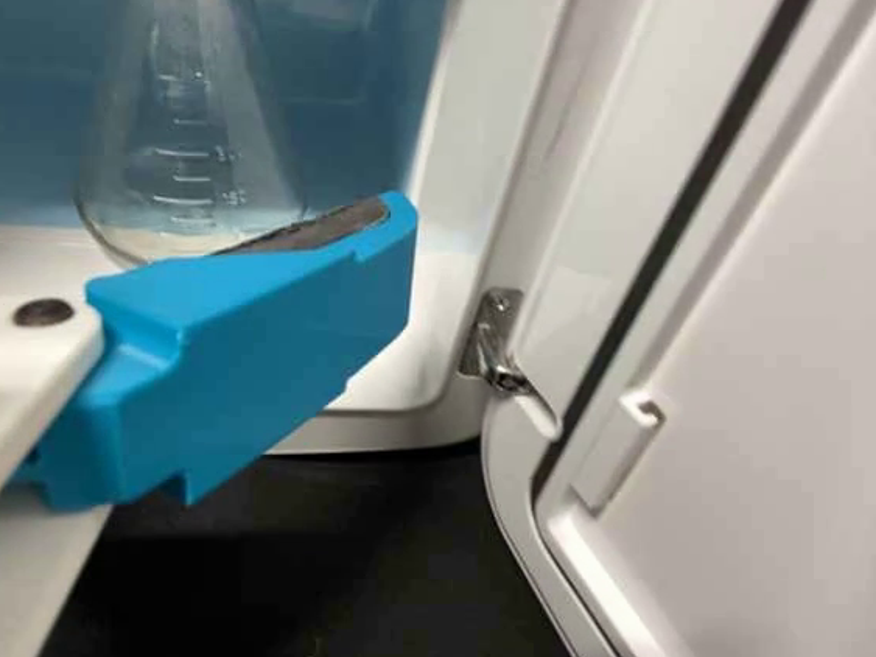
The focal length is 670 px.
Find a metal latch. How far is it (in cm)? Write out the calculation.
Position in the image: (487, 360)
Edges: (486, 294), (497, 388)
Apparent size = sqrt((497 - 486)^2 + (388 - 294)^2) = 95 px
Actual size ≈ 2.7 cm
Distance from the camera = focal length * actual size / apparent size = 670 * 2.7 / 95 = 19.0 cm
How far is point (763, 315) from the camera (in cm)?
12.5
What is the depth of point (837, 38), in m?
0.102
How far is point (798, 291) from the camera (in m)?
0.118
